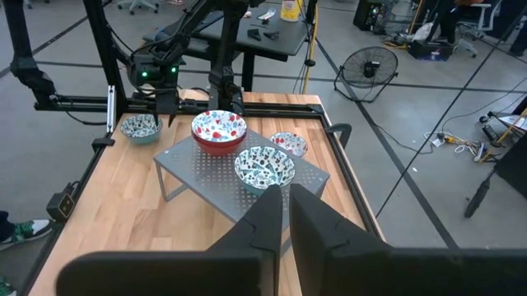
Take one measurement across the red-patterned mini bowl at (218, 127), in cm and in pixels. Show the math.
Physical size ≈ 12.0 cm
Opposite edges: (191, 128), (246, 128)
Size in the image = 246 − 191 = 55 px
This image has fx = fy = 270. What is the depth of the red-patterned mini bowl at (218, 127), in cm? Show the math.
Distance from the camera = focal length × physical size / size in the image = 270 × 12.0 / 55 = 58.9 cm
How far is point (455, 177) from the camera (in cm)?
212.4
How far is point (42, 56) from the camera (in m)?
2.880
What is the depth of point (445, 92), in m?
3.280
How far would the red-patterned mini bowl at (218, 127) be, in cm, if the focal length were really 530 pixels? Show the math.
Distance from the camera = focal length × physical size / size in the image = 530 × 12.0 / 55 = 115.6 cm
